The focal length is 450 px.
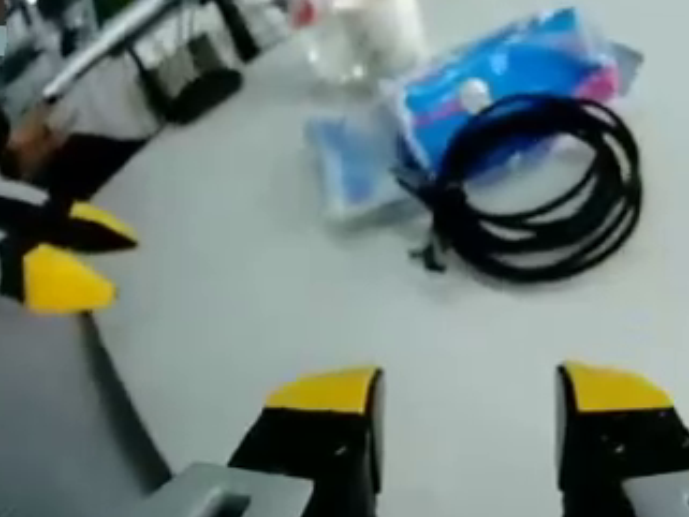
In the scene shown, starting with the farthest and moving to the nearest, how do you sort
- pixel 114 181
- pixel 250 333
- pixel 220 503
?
pixel 114 181 > pixel 250 333 > pixel 220 503

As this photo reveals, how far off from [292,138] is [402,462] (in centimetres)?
27.7

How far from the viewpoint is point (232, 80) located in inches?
19.69

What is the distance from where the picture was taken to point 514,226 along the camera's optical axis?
0.615 feet

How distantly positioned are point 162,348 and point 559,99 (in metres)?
0.27

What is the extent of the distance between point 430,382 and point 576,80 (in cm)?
19.4

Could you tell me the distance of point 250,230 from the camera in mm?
303

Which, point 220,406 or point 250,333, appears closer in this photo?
point 220,406

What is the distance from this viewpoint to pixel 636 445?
6.4cm

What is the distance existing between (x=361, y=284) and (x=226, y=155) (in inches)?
9.18

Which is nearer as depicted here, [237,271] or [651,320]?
[651,320]

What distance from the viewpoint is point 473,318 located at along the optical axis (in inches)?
7.35

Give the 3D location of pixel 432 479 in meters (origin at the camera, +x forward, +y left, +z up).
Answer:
(0.151, -0.027, -0.082)

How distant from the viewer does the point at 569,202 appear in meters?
0.20

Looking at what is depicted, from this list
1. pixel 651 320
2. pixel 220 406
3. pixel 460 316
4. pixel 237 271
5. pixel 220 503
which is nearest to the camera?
pixel 220 503

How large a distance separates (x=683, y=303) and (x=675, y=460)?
0.12 metres

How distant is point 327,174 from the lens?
26.5cm

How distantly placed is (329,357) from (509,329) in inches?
3.22

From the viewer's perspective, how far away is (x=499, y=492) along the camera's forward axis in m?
0.14

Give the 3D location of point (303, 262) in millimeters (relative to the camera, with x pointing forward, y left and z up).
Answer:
(258, 23, -3)

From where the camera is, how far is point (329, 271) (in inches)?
9.63

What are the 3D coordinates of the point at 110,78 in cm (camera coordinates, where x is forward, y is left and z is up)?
(148.0, 93.0, 60.9)

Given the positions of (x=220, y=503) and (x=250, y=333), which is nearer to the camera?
(x=220, y=503)
